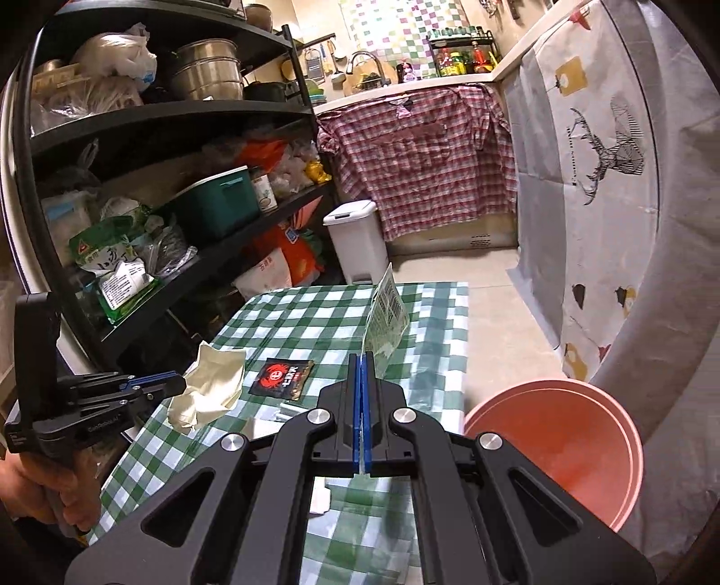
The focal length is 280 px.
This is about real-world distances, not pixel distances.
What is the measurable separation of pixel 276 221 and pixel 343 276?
50.1cm

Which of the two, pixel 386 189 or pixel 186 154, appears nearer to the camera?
pixel 186 154

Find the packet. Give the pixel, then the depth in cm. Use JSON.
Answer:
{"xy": [284, 378], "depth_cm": 37.2}

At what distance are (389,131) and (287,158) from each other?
44.5cm

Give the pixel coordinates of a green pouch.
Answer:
(388, 315)

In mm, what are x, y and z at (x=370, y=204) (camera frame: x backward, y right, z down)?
(-1107, 43, -379)

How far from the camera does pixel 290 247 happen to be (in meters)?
0.982

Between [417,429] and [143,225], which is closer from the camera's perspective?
[417,429]

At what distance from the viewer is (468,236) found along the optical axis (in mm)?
1240

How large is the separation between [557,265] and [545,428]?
47.4cm

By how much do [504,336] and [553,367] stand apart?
0.645ft

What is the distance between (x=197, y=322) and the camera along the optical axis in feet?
2.196

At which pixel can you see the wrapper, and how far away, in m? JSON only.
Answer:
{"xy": [209, 385], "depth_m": 0.211}

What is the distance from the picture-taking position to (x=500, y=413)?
0.307 m

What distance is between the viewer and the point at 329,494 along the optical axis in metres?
0.215

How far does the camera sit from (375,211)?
113.9cm

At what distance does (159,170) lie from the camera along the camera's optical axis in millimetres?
720

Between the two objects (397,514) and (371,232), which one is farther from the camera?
(371,232)

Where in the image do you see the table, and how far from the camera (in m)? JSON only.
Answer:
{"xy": [315, 324], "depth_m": 0.482}

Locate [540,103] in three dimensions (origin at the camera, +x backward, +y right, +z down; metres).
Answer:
(-0.434, 0.433, -0.460)

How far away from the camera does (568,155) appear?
38.7 centimetres
